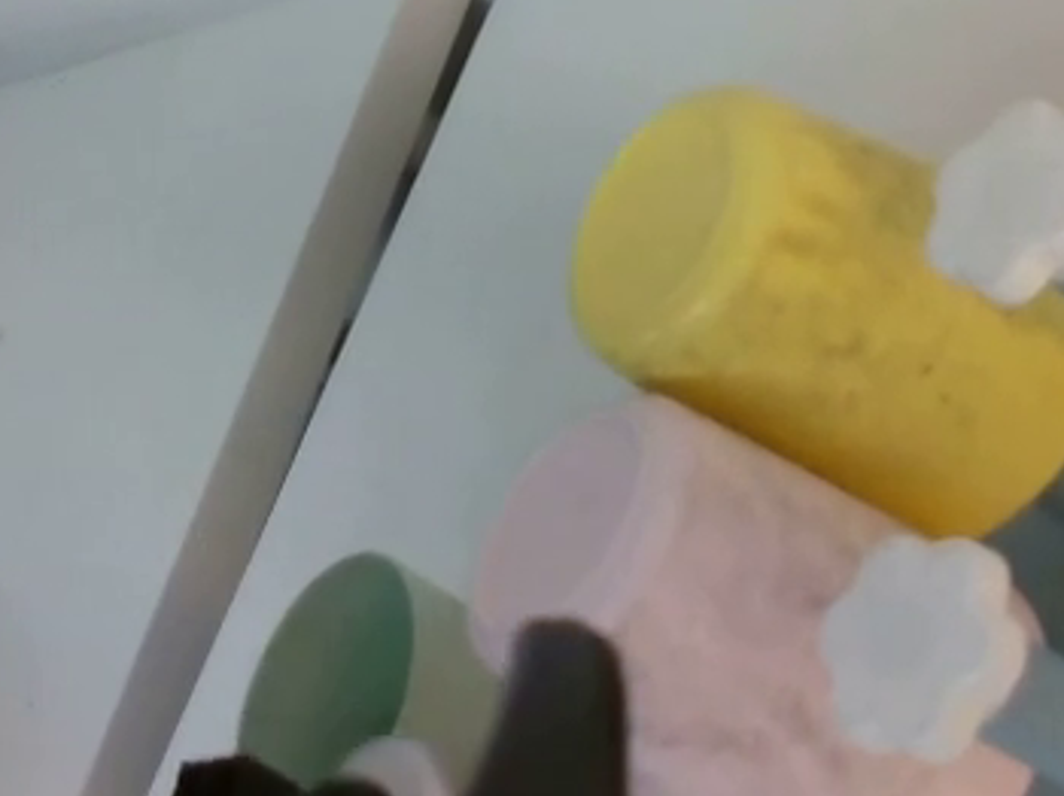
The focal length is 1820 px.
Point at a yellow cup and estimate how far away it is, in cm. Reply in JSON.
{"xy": [755, 284], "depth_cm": 32.1}
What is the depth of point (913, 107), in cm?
54.7
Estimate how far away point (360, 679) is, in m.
0.516
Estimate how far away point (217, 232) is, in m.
0.921
